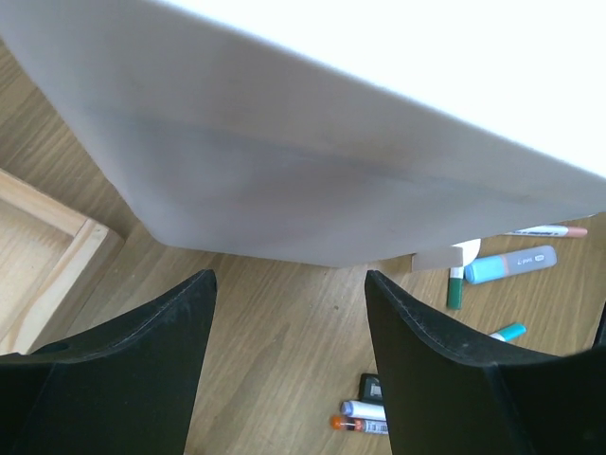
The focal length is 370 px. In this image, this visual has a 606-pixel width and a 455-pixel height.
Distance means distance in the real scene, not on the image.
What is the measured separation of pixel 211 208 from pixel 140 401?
0.306ft

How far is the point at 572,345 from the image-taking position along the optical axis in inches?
15.77

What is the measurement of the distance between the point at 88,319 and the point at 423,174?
279mm

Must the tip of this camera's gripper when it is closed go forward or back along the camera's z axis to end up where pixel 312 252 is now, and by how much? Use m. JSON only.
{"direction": "forward", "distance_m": 0.112}

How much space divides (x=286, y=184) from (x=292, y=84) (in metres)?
0.054

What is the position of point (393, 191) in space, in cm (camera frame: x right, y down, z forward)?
(2.8, -1.3, 11.7)

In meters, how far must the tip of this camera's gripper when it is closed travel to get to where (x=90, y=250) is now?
0.163

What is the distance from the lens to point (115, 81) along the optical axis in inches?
2.78

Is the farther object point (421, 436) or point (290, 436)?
point (290, 436)

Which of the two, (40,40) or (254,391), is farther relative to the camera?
(254,391)

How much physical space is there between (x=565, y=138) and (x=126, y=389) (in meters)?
0.115

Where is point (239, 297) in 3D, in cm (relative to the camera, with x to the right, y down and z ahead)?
(-5.6, 5.5, 31.4)

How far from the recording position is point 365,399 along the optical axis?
0.320 m

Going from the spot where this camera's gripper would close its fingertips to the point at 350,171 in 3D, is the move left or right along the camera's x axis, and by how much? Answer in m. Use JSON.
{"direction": "right", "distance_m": 0.019}

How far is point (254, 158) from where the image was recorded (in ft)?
0.335

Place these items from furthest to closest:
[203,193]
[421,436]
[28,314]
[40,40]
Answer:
[28,314]
[203,193]
[421,436]
[40,40]

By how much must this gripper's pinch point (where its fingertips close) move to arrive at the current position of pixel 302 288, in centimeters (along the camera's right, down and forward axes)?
(0.4, 3.1, 18.1)

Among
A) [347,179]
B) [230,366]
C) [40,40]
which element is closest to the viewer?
[40,40]

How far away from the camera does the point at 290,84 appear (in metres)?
0.067

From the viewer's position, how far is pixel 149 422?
0.087 metres

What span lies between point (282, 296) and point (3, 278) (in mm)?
209

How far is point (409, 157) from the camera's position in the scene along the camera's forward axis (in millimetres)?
92

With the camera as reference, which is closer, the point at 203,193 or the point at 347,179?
the point at 347,179

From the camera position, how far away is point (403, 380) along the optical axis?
9.5cm

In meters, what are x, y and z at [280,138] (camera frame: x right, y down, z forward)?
(-0.006, -0.022, 0.089)

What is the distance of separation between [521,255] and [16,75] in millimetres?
488

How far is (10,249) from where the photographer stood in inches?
10.61
